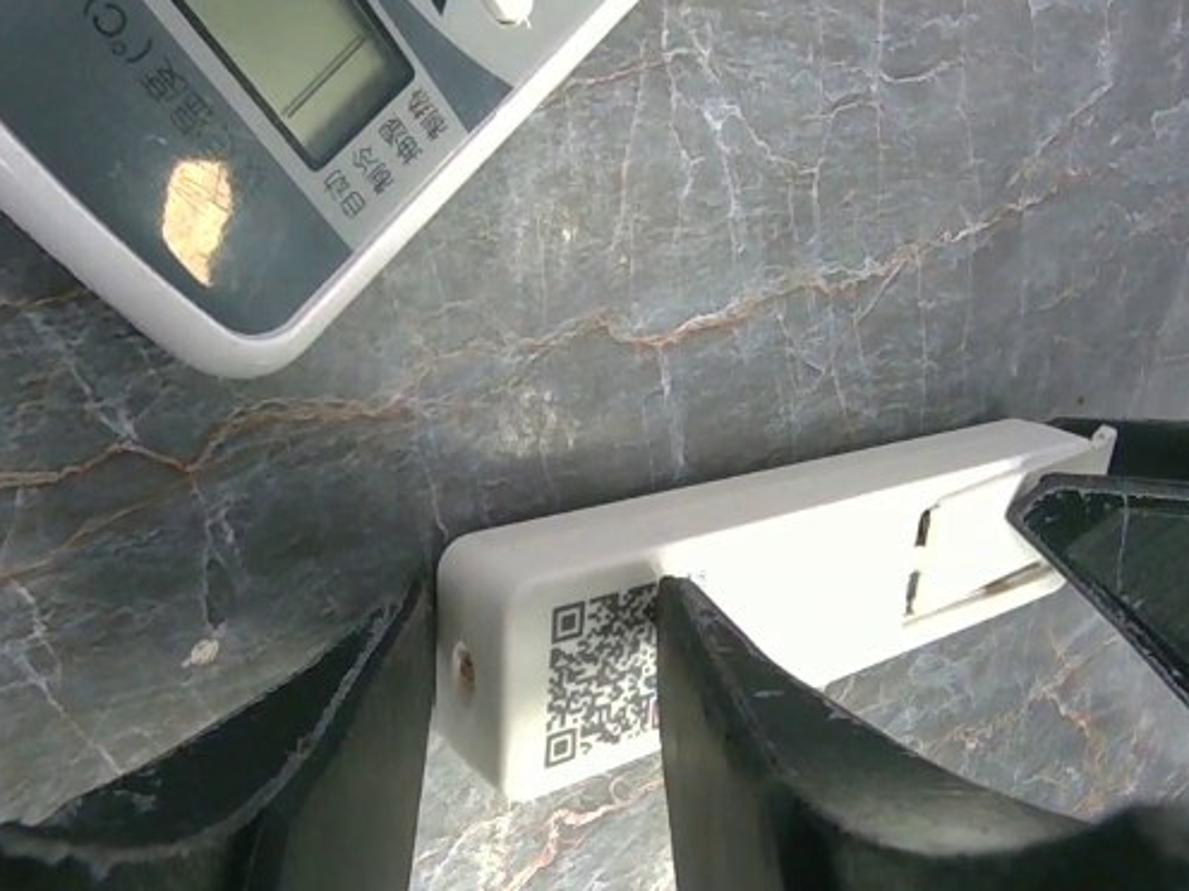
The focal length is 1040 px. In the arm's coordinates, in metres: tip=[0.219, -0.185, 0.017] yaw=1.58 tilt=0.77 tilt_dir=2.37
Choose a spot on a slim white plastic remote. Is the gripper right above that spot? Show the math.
Slim white plastic remote: pixel (854, 549)
Going straight down, the gripper lands at: (537, 604)
Error right in the image ~ 0.060 m
Error up in the image ~ -0.005 m (measured parallel to the ground, though from here the point appears above the landing spot)
Image right, in the arm's axes = (cos(yaw), sin(yaw)) = (cos(1.58), sin(1.58)) = (-0.009, 1.000)
Image up, in the arm's axes = (-sin(yaw), cos(yaw)) = (-1.000, -0.009)
Move = error right * image right + error up * image up = 0.060 * (-0.009, 1.000) + (-0.005) * (-1.000, -0.009) = (0.004, 0.060) m
Target = tip + move = (0.219, -0.185) + (0.004, 0.060) = (0.223, -0.125) m
Length of the move = sqrt(0.004**2 + 0.060**2) = 0.060 m
Lined up (within 0.02 m)? 0.060 >= 0.02, so no
